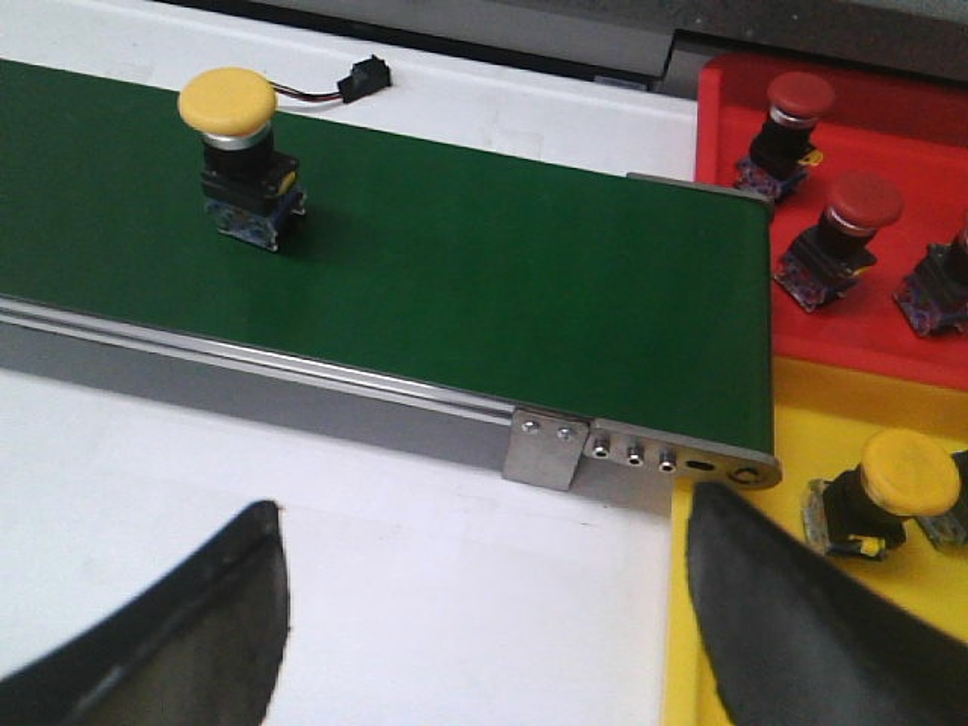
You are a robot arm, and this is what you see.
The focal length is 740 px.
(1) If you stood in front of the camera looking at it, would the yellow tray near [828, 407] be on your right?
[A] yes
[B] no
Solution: B
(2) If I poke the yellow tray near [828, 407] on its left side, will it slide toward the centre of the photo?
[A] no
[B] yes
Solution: A
